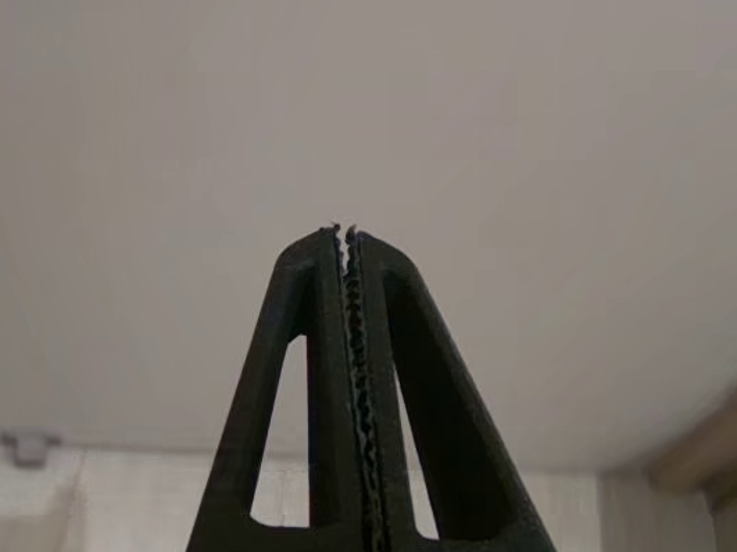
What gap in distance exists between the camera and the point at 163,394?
776 millimetres

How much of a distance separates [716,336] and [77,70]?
518 mm

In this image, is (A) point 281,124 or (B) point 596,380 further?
(B) point 596,380

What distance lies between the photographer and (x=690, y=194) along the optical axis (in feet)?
1.945

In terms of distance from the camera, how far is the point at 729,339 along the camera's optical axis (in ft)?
2.407

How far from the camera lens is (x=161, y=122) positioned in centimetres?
53.8

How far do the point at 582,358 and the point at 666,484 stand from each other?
254 millimetres

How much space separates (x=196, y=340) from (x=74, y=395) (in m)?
0.142

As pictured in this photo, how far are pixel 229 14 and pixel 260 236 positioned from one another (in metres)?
0.187

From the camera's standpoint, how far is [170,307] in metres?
0.695

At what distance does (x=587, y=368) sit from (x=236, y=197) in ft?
1.148

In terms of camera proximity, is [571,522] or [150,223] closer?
[150,223]

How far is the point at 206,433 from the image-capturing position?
0.822 metres

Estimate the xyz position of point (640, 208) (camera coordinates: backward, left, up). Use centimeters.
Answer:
(-60.6, -17.2, 4.3)

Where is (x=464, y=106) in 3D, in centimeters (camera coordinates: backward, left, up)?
(-53.0, -5.2, 9.8)

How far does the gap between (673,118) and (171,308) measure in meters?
0.382

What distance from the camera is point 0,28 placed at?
1.565 ft

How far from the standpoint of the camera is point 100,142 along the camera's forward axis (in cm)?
55.0

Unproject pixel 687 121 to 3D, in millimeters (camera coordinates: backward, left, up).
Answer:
(-540, -179, 88)

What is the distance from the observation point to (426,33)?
19.21 inches
